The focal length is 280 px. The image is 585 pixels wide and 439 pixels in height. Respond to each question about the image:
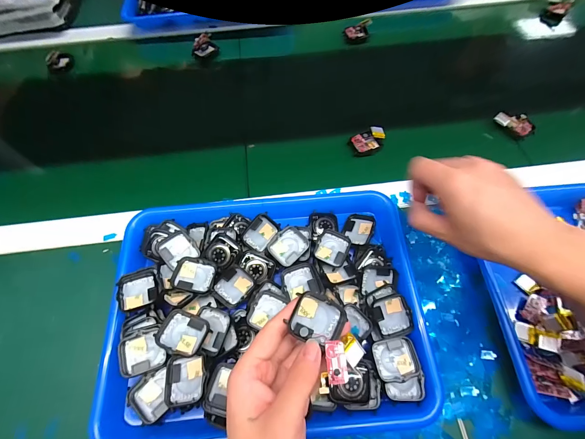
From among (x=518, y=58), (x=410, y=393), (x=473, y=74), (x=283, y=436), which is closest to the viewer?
(x=283, y=436)

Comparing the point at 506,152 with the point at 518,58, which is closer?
the point at 506,152

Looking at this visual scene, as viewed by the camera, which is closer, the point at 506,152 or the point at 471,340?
the point at 471,340

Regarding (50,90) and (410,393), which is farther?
(50,90)

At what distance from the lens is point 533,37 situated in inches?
35.21

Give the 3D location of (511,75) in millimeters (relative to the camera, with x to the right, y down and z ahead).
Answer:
(766, -505, 994)

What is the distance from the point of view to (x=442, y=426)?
280mm

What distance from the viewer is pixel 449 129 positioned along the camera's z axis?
432 millimetres

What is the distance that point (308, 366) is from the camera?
20.7cm

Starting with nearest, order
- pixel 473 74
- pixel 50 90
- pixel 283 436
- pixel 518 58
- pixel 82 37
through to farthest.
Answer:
pixel 283 436, pixel 82 37, pixel 50 90, pixel 518 58, pixel 473 74

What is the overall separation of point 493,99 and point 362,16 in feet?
2.657

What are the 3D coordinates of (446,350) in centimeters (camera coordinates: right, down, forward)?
(16.5, 14.1, 30.6)

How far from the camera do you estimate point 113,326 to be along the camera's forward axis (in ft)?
0.975

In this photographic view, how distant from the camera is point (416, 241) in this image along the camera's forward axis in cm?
35.9

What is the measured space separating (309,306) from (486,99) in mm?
1233

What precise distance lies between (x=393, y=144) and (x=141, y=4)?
0.530 metres

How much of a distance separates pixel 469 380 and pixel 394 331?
0.302ft

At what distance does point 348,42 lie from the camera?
0.533m

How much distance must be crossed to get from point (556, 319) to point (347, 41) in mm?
527

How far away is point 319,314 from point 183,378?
0.494ft

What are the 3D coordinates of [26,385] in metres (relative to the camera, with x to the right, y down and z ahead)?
(-0.286, 0.179, 0.305)

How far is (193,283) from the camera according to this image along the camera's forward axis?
0.305 m

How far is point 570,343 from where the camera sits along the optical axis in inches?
11.67
